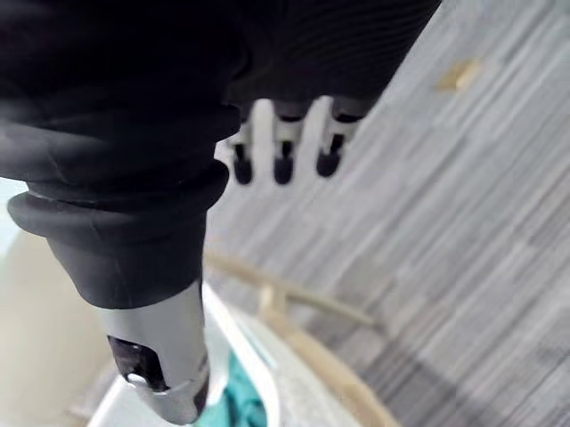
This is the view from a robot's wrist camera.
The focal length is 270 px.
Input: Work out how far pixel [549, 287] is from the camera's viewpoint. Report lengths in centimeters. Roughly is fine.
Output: 52 cm, roughly.
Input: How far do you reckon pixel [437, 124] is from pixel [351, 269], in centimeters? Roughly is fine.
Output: Looks like 59 cm.
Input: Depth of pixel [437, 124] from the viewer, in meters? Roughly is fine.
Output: Looks like 0.94 m.
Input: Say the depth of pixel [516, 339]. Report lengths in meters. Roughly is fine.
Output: Maybe 0.52 m.
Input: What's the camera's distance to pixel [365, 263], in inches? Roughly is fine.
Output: The camera is 35 in from pixel [365, 263].
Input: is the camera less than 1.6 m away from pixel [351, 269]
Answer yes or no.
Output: yes
